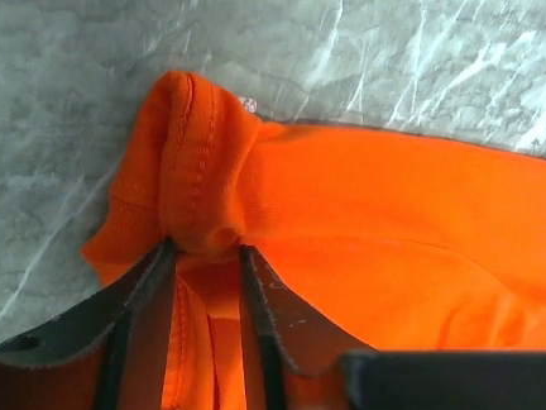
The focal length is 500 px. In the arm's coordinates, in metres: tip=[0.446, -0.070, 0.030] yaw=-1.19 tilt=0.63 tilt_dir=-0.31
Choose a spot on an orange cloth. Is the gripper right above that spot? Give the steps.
Orange cloth: at (425, 243)
Where the gripper would land: (201, 249)
Offset right in the image ≈ 0.100 m
Offset up in the image ≈ -0.023 m
Image right, in the arm's axes = (cos(yaw), sin(yaw)) = (cos(-1.19), sin(-1.19)) = (0.372, -0.928)
Image up, in the arm's axes = (-sin(yaw), cos(yaw)) = (0.928, 0.372)
Move = offset right × image right + offset up × image up = 0.100 × (0.372, -0.928) + (-0.023) × (0.928, 0.372) = (0.016, -0.101) m
New position = tip + move = (0.446, -0.070) + (0.016, -0.101) = (0.462, -0.171) m
Distance to move = √(0.016² + (-0.101)²) = 0.102 m
Lined up (within 0.02 m)? 0.102 ≥ 0.02, so no
